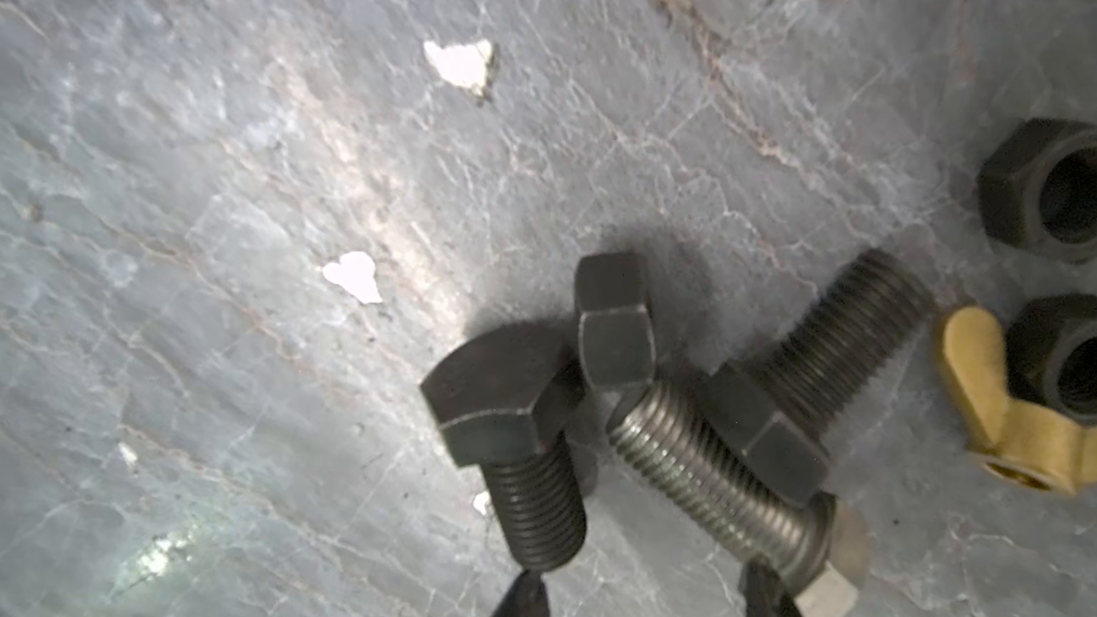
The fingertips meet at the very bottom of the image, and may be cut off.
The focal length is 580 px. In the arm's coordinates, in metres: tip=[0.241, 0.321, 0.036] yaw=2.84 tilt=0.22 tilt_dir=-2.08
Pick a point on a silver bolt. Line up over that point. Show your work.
Silver bolt: pixel (722, 486)
Going straight down, the gripper lands at: (648, 510)
Error right in the image ~ 0.012 m
Error up in the image ~ 0.016 m
Image right, in the arm's axes = (cos(yaw), sin(yaw)) = (cos(2.84), sin(2.84)) = (-0.955, 0.297)
Image up, in the arm's axes = (-sin(yaw), cos(yaw)) = (-0.297, -0.955)
Move = error right * image right + error up * image up = 0.012 * (-0.955, 0.297) + 0.016 * (-0.297, -0.955) = (-0.016, -0.012) m
New position = tip + move = (0.241, 0.321) + (-0.016, -0.012) = (0.225, 0.309) m
Distance to move = sqrt((-0.016)**2 + (-0.012)**2) = 0.02000 m
Already lined up (within 0.02 m)? 0.02000 >= 0.02, so no
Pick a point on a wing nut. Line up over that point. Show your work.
Wing nut: pixel (1032, 442)
Going straight down, the gripper lands at: (648, 510)
Error right in the image ~ 0.066 m
Error up in the image ~ 0.023 m
Image right, in the arm's axes = (cos(yaw), sin(yaw)) = (cos(2.84), sin(2.84)) = (-0.955, 0.297)
Image up, in the arm's axes = (-sin(yaw), cos(yaw)) = (-0.297, -0.955)
Move = error right * image right + error up * image up = 0.066 * (-0.955, 0.297) + 0.023 * (-0.297, -0.955) = (-0.070, -0.002) m
New position = tip + move = (0.241, 0.321) + (-0.070, -0.002) = (0.171, 0.319) m
Distance to move = sqrt((-0.070)**2 + (-0.002)**2) = 0.070 m
Already lined up (within 0.02 m)? 0.070 >= 0.02, so no
